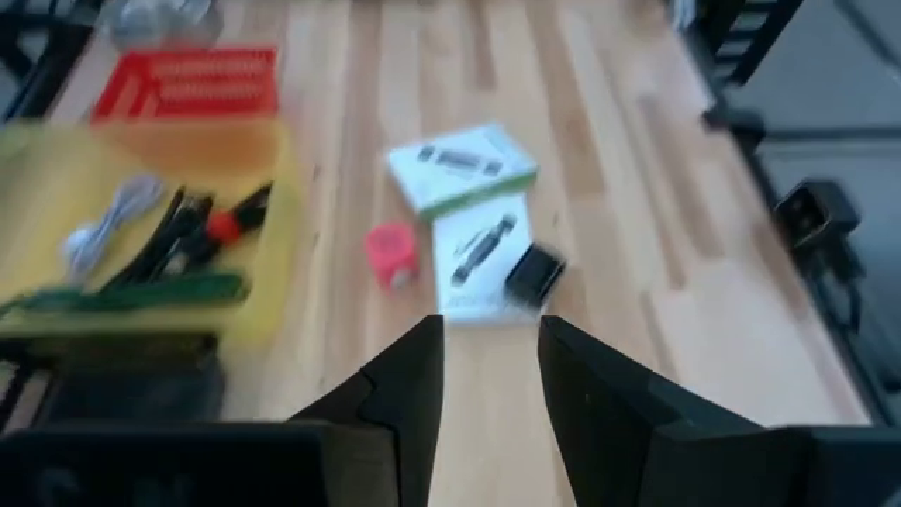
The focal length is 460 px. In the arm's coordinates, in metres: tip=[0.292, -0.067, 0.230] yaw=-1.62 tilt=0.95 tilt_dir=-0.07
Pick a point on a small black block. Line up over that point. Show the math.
Small black block: pixel (534, 275)
Spot straight below the gripper: (461, 487)
Error right in the image ~ 0.053 m
Error up in the image ~ 0.133 m
Image right, in the arm's axes = (cos(yaw), sin(yaw)) = (cos(-1.62), sin(-1.62)) = (-0.049, -0.999)
Image up, in the arm's axes = (-sin(yaw), cos(yaw)) = (0.999, -0.049)
Move = error right * image right + error up * image up = 0.053 * (-0.049, -0.999) + 0.133 * (0.999, -0.049) = (0.130, -0.059) m
Target = tip + move = (0.292, -0.067) + (0.130, -0.059) = (0.422, -0.126) m
Distance to move = sqrt(0.130**2 + (-0.059)**2) = 0.143 m
Lined up already (within 0.02 m)? 0.143 >= 0.02, so no
